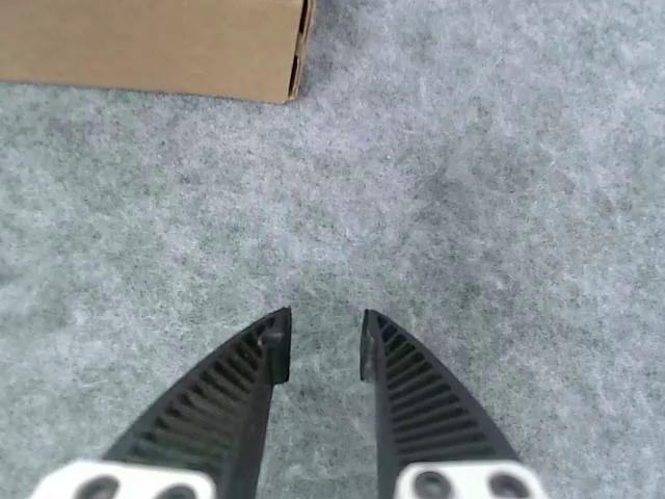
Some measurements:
Along the camera's viewing axis, the spot at pixel <233, 359> is 4.3 inches out.
The segment joining the spot at pixel <233, 359> and the spot at pixel <607, 318> has a length of 5.2 inches.
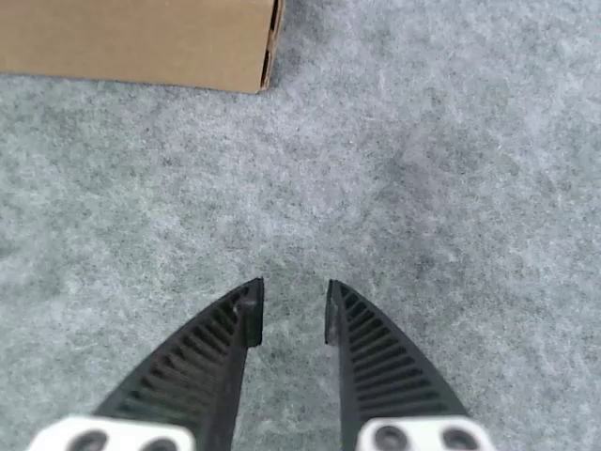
Along the camera's viewing axis, the spot at pixel <81, 310> is 5.5 inches out.
The segment joining the spot at pixel <81, 310> and the spot at pixel <168, 205> has a length of 1.7 inches.
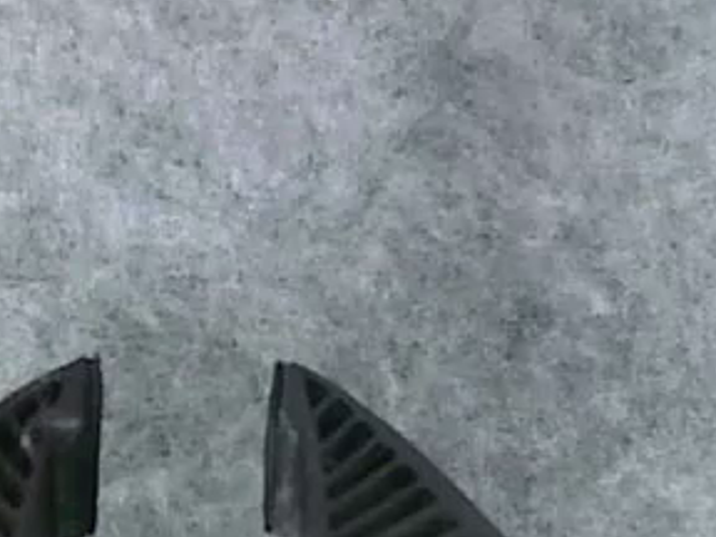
Along the camera's viewing axis, the spot at pixel <413, 523> is 3.9 inches out.
The segment joining the spot at pixel <635, 505> and the spot at pixel <321, 41> has a length of 3.1 inches.
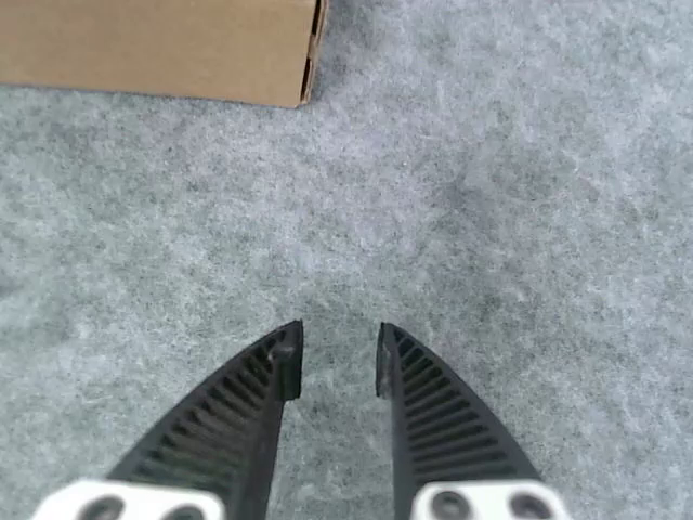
Along the camera's viewing axis, the spot at pixel <196, 130> is 6.2 inches out.
The segment joining the spot at pixel <20, 47> and the spot at pixel <253, 414> has a length of 4.7 inches.
